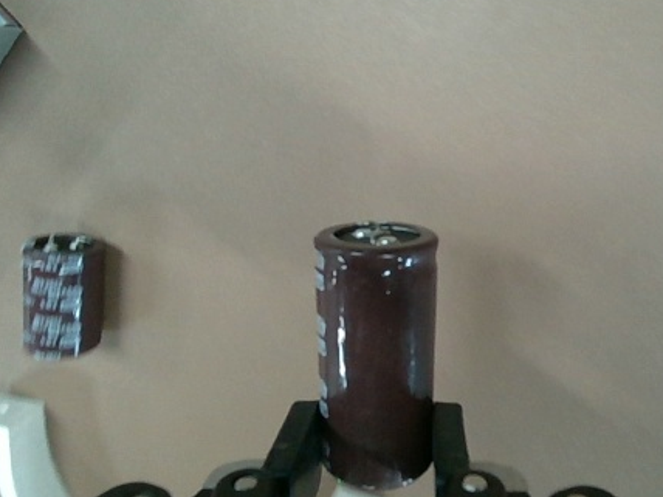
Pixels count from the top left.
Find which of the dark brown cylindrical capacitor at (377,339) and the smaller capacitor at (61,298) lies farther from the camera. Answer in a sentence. Comparing how far the dark brown cylindrical capacitor at (377,339) and the smaller capacitor at (61,298) are from the camera, the farther is the smaller capacitor.
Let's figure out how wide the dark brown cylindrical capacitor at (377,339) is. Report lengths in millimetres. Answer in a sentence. The span of the dark brown cylindrical capacitor at (377,339) from edge to edge is 29 millimetres.
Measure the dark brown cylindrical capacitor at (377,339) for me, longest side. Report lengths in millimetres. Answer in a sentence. In the real world, the longest dimension of the dark brown cylindrical capacitor at (377,339) is about 67 millimetres.
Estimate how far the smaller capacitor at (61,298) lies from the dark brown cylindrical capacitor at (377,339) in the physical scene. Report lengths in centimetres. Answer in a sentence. Going straight from the dark brown cylindrical capacitor at (377,339) to the smaller capacitor at (61,298) covers 16.7 centimetres.
